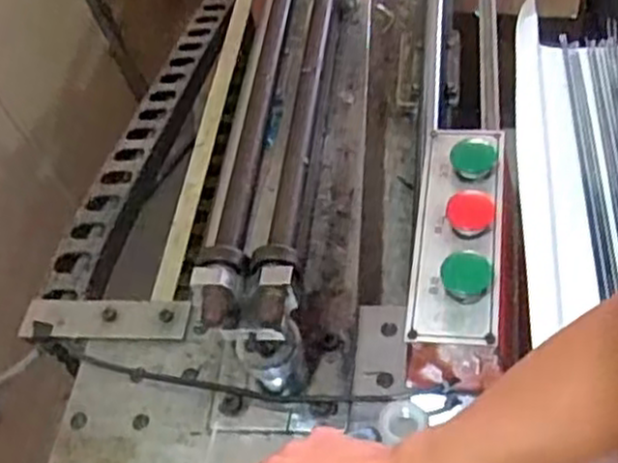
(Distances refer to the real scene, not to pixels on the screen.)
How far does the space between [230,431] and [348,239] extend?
21.7 cm

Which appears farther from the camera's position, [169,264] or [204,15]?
[204,15]

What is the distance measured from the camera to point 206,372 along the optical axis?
709mm

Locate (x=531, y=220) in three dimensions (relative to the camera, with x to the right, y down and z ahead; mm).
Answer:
(286, -14, 961)

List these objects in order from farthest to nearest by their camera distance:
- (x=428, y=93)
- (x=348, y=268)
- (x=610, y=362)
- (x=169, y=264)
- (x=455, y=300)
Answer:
(x=428, y=93)
(x=169, y=264)
(x=348, y=268)
(x=455, y=300)
(x=610, y=362)

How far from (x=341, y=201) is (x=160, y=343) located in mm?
228

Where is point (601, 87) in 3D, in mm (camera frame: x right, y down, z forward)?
(350, -173, 890)

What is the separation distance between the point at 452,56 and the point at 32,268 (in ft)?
2.900

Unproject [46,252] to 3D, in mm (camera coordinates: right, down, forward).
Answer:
(-508, 41, 1514)

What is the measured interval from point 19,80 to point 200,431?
1.045 metres

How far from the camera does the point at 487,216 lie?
2.068 ft

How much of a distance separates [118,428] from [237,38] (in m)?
0.569

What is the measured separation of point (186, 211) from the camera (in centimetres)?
92.8

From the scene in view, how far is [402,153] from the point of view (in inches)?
37.54

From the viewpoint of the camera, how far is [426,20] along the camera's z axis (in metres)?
1.093

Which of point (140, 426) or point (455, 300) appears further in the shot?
point (140, 426)

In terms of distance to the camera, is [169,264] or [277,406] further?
[169,264]

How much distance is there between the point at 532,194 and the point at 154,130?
1.613ft

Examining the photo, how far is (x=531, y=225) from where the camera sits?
3.156 feet

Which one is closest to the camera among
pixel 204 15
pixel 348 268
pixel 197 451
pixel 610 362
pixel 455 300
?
pixel 610 362

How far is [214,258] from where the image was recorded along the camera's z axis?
1.877 ft

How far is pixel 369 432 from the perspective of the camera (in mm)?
636

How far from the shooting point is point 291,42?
3.416 feet
